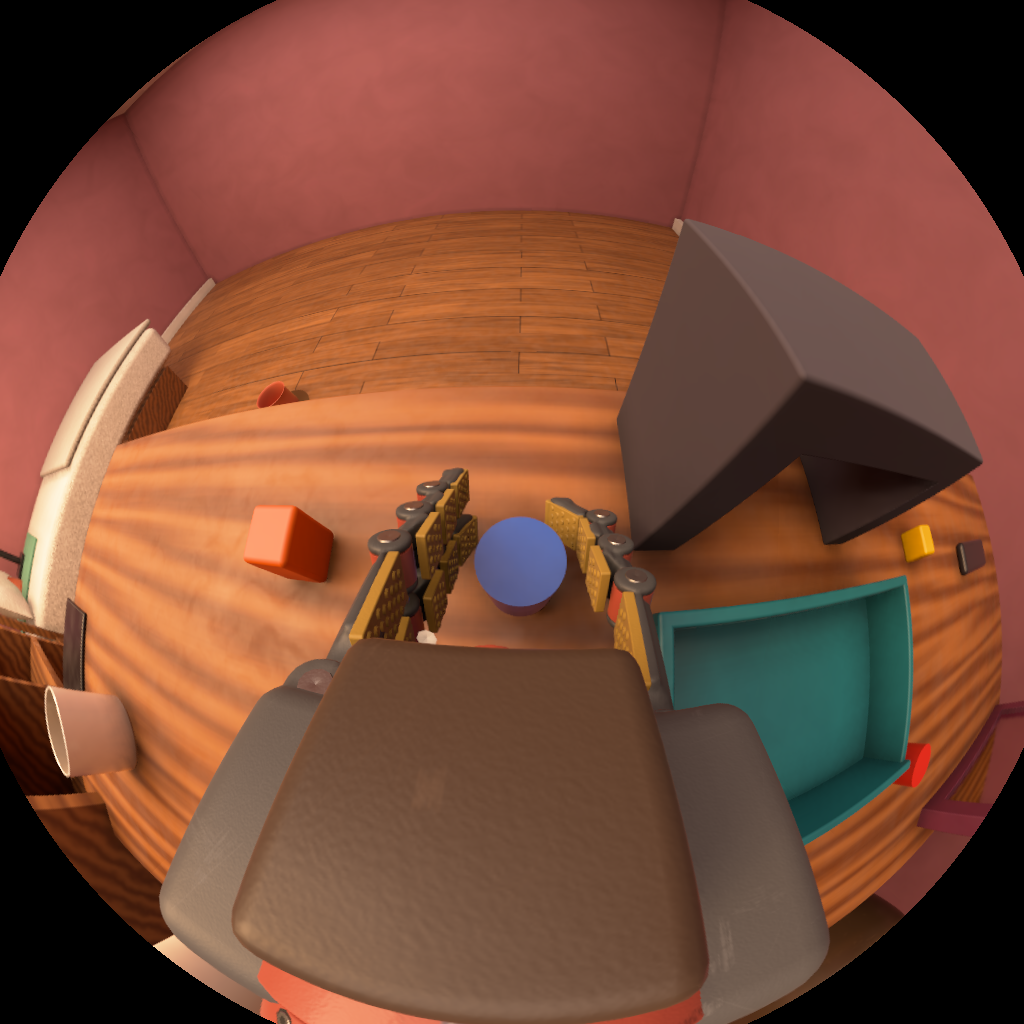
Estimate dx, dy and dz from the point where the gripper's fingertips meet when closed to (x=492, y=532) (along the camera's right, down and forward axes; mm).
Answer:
(-10, 3, -26)

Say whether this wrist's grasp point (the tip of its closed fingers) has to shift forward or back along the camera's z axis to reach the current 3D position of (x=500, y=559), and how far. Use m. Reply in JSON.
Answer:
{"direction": "back", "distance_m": 0.030}

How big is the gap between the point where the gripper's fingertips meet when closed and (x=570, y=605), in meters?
0.061

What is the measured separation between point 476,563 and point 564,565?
36 mm

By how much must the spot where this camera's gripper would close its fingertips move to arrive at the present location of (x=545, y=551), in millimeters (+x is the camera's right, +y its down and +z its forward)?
(12, 11, -29)

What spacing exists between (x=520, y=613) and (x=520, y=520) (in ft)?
0.170

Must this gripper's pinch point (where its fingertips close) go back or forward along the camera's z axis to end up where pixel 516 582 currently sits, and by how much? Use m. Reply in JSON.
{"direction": "back", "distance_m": 0.034}

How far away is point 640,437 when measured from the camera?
184 millimetres

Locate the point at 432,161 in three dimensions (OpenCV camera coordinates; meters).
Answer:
(-0.648, -2.855, 1.649)

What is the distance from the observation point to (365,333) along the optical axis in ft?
4.887

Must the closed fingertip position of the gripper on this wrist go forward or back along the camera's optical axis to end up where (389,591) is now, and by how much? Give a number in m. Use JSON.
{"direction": "back", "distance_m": 0.085}

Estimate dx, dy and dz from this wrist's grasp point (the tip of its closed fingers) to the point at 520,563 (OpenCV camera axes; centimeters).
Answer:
(0.2, 1.6, -3.1)

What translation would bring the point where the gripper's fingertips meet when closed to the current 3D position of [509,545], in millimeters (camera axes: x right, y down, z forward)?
(-3, 8, -28)

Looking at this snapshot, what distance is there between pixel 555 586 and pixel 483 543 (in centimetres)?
3.5

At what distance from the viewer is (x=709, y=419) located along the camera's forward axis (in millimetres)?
106

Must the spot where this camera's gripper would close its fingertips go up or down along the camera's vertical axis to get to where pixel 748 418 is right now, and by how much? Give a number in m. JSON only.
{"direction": "up", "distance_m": 0.034}

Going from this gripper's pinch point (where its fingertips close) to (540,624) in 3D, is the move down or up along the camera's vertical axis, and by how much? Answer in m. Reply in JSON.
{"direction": "down", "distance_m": 0.058}

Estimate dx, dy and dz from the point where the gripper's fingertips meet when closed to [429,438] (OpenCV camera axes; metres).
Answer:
(-0.060, -0.058, 0.064)

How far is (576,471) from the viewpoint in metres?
0.220

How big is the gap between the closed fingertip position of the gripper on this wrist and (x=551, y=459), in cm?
7.3
